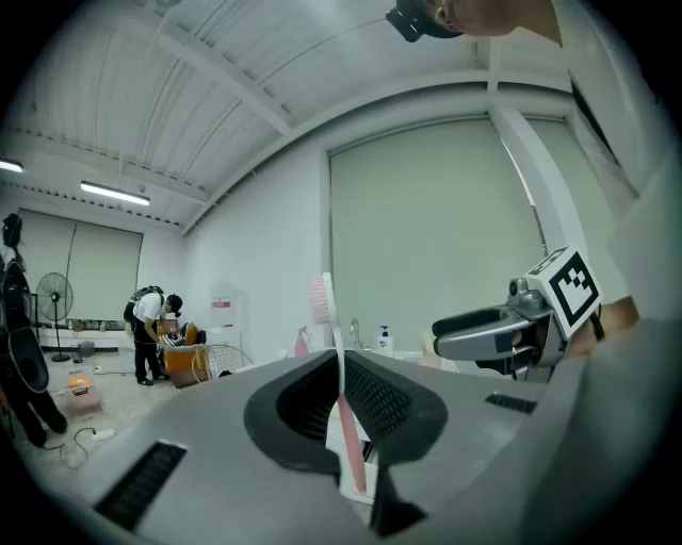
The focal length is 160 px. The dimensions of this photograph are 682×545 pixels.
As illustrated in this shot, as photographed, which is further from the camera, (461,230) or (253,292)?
(253,292)

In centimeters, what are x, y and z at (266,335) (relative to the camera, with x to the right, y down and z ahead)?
(-67.5, 58.4, 134.2)

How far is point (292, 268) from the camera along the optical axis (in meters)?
1.275

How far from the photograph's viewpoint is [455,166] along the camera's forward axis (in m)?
0.938

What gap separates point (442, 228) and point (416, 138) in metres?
0.883

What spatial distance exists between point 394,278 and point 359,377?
3.390 feet

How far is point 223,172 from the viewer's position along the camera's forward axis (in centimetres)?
185.0

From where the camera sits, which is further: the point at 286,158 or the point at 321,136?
the point at 286,158

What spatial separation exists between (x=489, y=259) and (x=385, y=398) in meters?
1.181

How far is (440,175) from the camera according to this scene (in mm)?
987

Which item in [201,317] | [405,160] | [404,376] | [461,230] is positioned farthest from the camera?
[201,317]

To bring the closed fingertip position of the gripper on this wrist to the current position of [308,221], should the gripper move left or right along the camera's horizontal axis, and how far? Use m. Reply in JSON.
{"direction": "left", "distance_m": 0.269}

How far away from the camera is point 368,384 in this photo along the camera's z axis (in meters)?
0.076

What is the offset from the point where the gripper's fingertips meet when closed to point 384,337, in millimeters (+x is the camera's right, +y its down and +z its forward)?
(231, 311, 727)

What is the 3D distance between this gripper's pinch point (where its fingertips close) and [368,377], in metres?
0.033

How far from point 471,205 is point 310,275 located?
125.0 cm

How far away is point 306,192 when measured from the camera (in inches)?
51.92

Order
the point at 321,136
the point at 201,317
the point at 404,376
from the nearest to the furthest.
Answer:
the point at 404,376
the point at 321,136
the point at 201,317

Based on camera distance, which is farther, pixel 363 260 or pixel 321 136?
pixel 321 136

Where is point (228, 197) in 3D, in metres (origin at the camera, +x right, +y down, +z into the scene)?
(-1.791, -1.197, 2.133)

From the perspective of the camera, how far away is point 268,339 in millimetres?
1330

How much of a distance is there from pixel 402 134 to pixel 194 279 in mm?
3895

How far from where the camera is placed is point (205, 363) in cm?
122.0

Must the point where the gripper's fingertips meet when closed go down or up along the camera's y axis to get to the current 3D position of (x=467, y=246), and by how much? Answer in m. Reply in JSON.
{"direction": "up", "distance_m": 0.219}

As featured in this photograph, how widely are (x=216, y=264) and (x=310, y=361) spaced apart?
2600mm

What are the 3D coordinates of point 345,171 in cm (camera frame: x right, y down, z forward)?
(4.6, -93.3, 135.3)

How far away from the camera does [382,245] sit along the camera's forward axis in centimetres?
112.4
